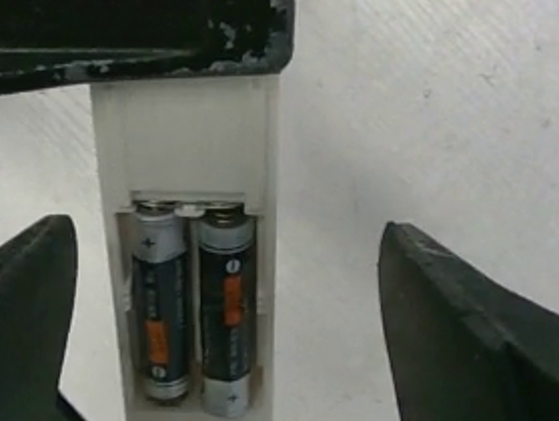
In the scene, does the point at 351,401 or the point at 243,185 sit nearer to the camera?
the point at 243,185

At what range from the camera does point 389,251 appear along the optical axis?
0.477 ft

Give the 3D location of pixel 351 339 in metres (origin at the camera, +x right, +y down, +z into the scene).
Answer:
(0.025, 0.045, 0.283)

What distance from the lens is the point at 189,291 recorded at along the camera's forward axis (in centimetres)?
14.1

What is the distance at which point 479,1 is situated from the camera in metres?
0.258

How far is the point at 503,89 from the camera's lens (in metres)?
0.263

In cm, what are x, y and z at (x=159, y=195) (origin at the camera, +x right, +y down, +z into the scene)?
(-2.0, -0.3, 12.8)

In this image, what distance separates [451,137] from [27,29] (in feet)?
0.621

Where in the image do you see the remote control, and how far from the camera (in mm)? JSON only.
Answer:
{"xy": [189, 91], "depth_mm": 117}

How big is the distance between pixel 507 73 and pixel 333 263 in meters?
0.087

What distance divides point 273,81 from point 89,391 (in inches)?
8.29

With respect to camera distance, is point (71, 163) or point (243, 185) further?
point (71, 163)

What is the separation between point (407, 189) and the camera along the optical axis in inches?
10.70

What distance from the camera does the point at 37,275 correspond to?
122 mm

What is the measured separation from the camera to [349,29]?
0.866 feet

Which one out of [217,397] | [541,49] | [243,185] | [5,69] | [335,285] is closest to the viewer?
[5,69]

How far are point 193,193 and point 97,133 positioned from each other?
1.8 cm

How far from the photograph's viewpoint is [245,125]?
12.0 cm
